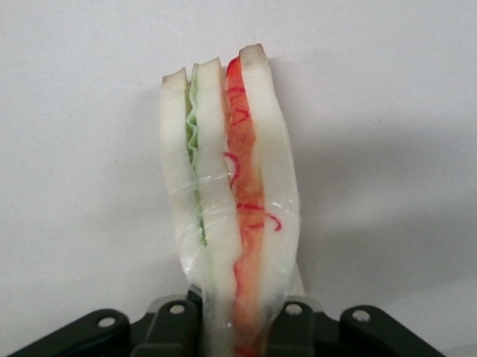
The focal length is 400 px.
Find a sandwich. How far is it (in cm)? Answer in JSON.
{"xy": [230, 199], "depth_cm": 13.4}
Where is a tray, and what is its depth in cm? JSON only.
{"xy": [450, 106], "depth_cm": 21.1}
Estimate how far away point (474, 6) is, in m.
0.20
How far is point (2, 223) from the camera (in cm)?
20.7
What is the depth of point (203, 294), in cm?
12.4
